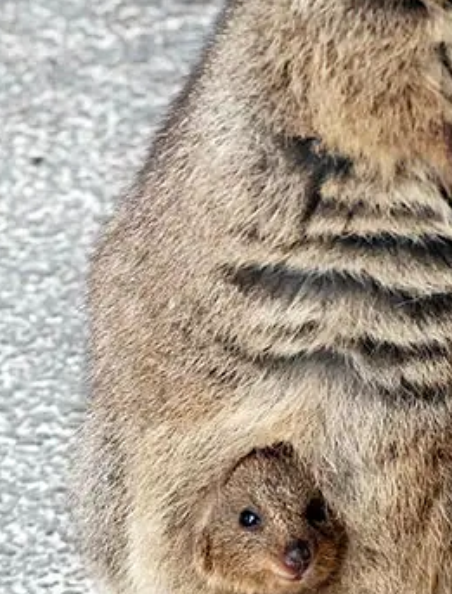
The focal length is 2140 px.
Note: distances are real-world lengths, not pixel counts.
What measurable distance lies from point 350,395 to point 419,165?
1.25 ft

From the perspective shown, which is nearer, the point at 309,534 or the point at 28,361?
the point at 309,534

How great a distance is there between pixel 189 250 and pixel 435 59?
1.72 feet

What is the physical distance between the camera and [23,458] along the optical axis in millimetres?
4330

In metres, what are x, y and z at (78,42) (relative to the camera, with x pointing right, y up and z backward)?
(-0.37, 0.64, -5.41)

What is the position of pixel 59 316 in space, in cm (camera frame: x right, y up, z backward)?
(-36, -4, -465)

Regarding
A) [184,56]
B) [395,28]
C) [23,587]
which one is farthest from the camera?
[184,56]

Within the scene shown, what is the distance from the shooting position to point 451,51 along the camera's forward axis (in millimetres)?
3297

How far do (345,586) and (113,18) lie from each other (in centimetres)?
237

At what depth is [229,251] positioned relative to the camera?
135 inches

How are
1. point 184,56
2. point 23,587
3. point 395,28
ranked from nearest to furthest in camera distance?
point 395,28
point 23,587
point 184,56

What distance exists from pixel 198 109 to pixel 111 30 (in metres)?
1.92

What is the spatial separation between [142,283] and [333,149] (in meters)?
0.45

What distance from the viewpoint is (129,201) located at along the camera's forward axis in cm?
379

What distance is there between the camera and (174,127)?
3676 millimetres

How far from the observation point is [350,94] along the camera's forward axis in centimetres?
329

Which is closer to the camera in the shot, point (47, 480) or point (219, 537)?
point (219, 537)

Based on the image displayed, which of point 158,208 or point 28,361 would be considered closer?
point 158,208

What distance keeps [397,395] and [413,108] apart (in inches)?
18.0

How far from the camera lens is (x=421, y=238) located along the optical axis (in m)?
3.37

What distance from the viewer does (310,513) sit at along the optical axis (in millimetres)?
3403

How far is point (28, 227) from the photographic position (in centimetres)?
488

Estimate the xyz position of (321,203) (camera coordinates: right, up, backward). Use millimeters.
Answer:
(149, 147, -3357)
